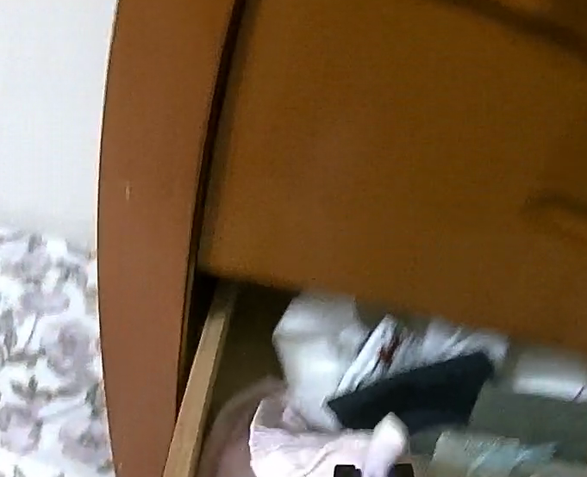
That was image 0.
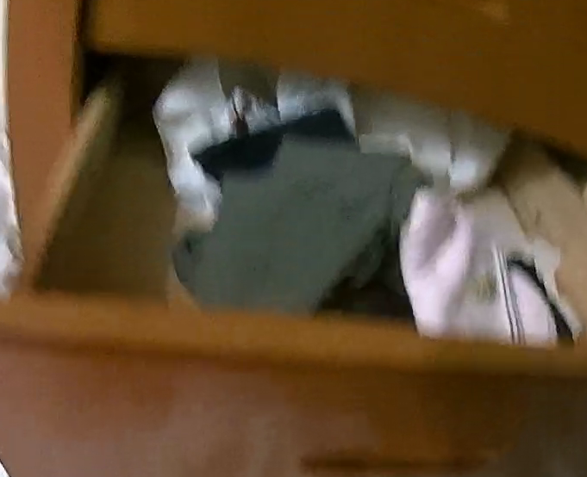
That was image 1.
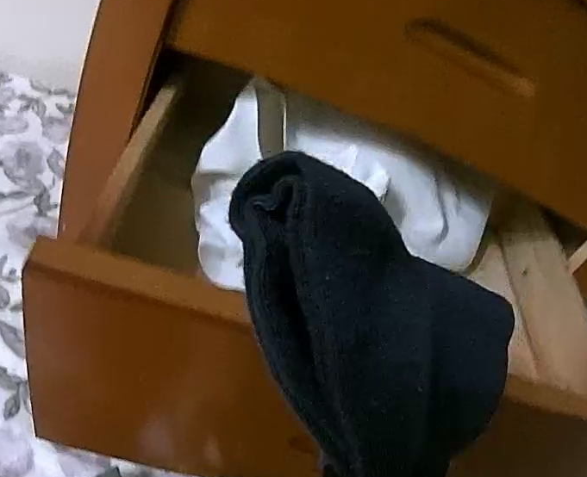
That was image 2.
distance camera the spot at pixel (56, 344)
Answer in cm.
20.1 cm.
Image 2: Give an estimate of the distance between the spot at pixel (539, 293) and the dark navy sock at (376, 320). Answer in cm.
39.0 cm.
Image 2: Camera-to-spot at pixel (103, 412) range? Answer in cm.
23.8 cm.
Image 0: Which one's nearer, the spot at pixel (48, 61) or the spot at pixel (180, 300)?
The spot at pixel (180, 300).
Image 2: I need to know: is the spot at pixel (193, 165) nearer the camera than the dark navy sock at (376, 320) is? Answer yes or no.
No.
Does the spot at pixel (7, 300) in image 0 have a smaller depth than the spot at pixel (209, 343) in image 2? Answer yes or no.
No.
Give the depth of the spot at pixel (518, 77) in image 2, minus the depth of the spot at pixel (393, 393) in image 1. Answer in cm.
14.4 cm.
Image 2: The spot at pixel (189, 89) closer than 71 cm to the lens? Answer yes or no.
Yes.
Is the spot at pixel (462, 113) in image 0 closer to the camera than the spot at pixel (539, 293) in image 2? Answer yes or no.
Yes.
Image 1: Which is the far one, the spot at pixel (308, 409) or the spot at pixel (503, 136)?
The spot at pixel (503, 136).
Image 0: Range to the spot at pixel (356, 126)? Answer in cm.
20.9 cm.
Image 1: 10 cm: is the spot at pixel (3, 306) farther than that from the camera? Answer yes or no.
Yes.
